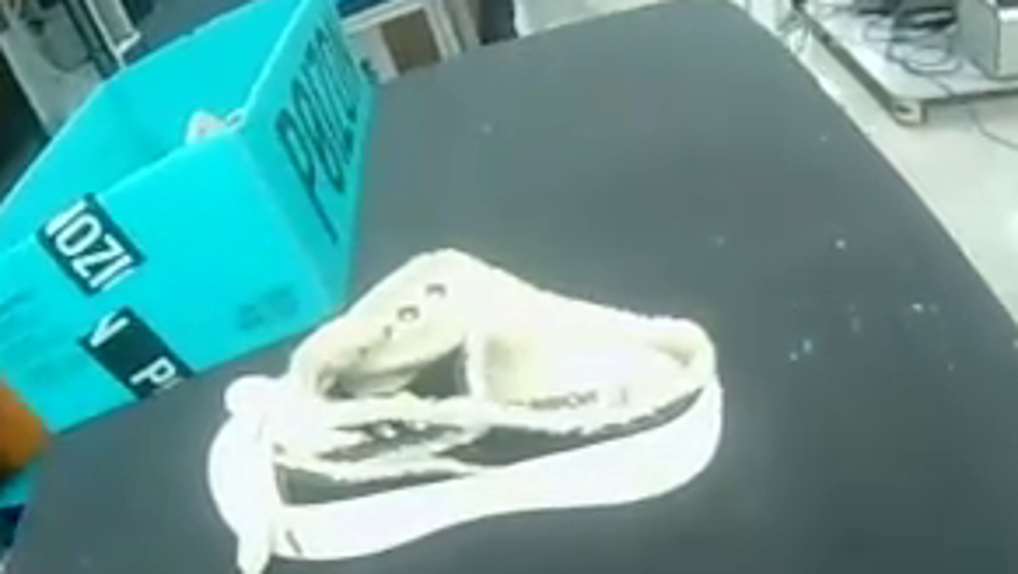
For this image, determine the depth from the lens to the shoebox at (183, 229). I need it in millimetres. 399 millimetres.
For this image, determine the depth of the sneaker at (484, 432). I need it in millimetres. 291 millimetres.
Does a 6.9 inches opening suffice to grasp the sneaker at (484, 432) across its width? Yes.
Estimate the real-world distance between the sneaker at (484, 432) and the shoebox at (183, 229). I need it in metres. 0.263 metres.
